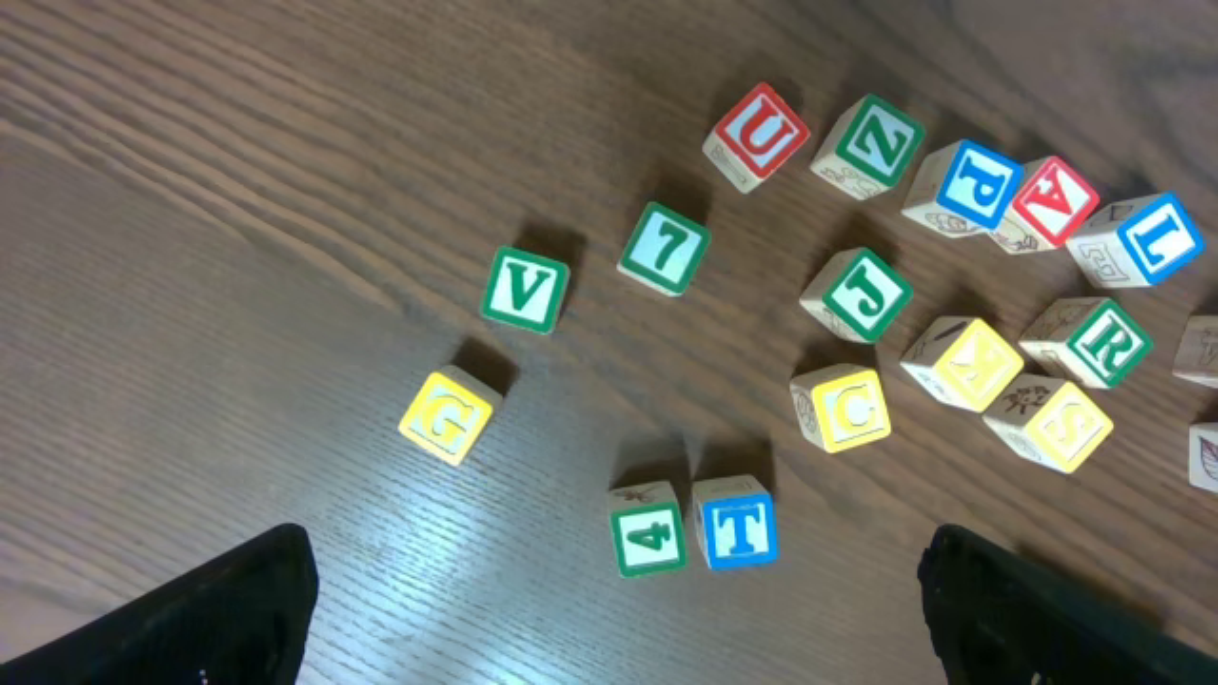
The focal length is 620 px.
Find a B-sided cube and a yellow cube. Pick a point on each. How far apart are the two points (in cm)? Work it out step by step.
B-sided cube: pixel (857, 295), depth ≈ 26.0 cm
Yellow cube: pixel (453, 406), depth ≈ 25.7 cm
Gap in the image plane ≈ 17.5 cm
Depth gap = 26.0 - 25.7 = 0.3 cm
Distance = √(gap in the image plane² + depth gap²) = √(17.5² + 0.3²) = 17.5 cm
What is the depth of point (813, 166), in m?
0.282
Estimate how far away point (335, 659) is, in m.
0.294
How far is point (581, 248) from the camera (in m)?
0.285
